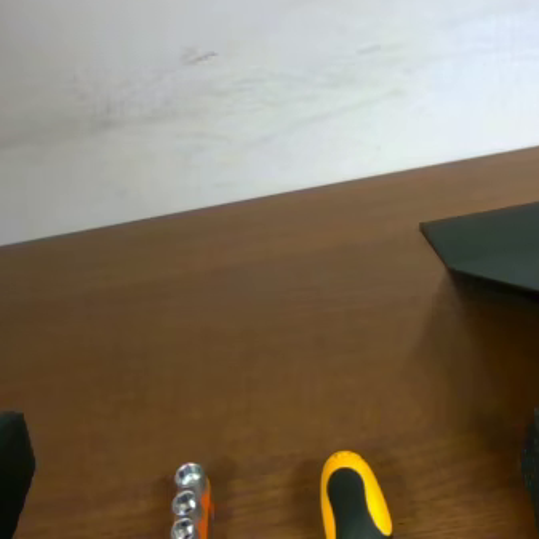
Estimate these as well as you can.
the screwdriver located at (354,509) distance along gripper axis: 9 cm
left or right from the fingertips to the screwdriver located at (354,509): Right
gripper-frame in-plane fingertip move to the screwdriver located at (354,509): Right: 3 cm, down: 13 cm
